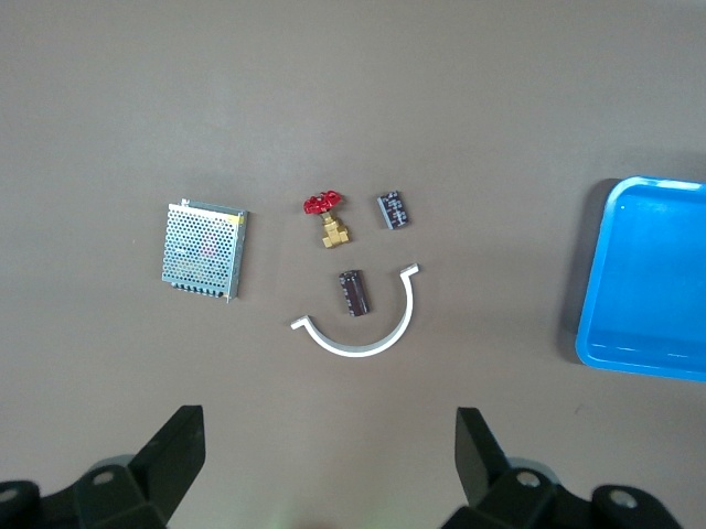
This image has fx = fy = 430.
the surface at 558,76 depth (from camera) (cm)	55.9
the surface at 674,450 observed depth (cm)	63.9
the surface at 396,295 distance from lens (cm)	62.3
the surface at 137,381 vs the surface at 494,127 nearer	surface at 494,127
